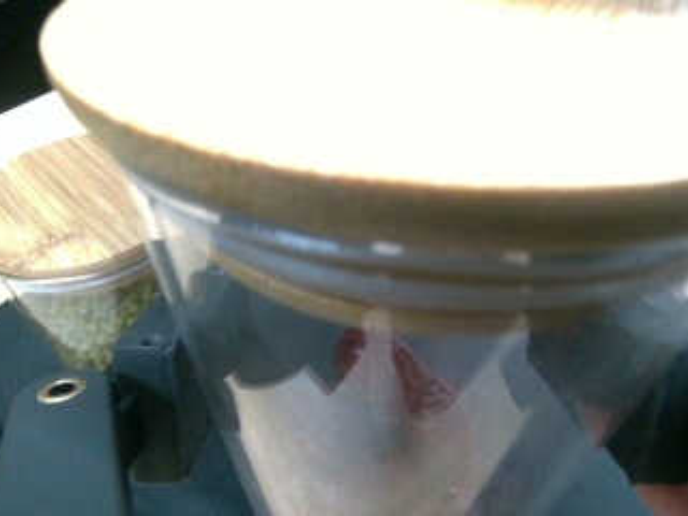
Depth to the surface at column 671, row 375, please. Measure in millimeters. -> 68
What's the spatial distance between the surface at column 628, row 484 and the surface at column 22, row 263 in millimeters? -> 207
Need to know how much deeper the surface at column 5, row 317 is than the surface at column 166, row 351. Measure in millimeters. -> 145
How much distance separates the camera from the surface at column 78, row 471 in millimeters? -> 51
In the actual world, the surface at column 78, row 471 is how far from the surface at column 166, row 351 in millimeters? -> 22
Please compute the straight-line distance between the surface at column 671, row 375 and the surface at column 89, row 265. Measure in millimeters. -> 130
